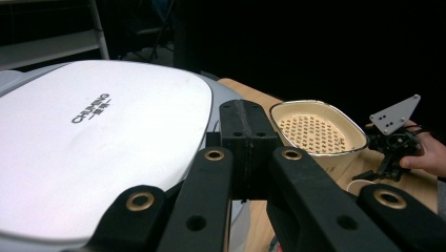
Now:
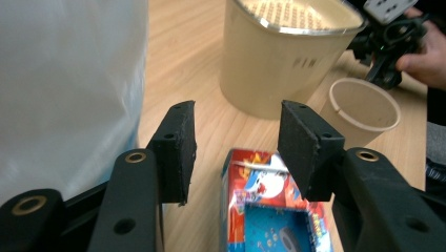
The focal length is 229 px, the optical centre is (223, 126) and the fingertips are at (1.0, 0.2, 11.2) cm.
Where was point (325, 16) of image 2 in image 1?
[340, 128]
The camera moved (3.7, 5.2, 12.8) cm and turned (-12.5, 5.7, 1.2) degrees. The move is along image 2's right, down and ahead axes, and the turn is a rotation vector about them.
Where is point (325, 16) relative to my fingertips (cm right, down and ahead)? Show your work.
In image 1: (340, 128)
Lens distortion: small
With the camera's turn undone = (340, 128) rotated by (12.5, -5.7, -1.2) degrees = (314, 76)
Disparity in y = 76 - 16 = 60 px
Pixels from centre = 76 - 126 = -50 px
Depth = (focal length * move down - pixels from centre * move ahead) / disparity = (229 * 5.2 - (-50) * 12.8) / 60 = (1190.8 - (-640)) / 60 = 1830.8 / 60 = 30.5 cm
Right of the camera ≈ 13.8 cm
Down from the camera ≈ -14.8 cm
Offset = (right, down, depth) - fingertips = (13.8, -14.8, 30.5) - (1.0, 0.2, 11.2) = (12.8, -15.0, 19.3) cm
Between the fingers? no
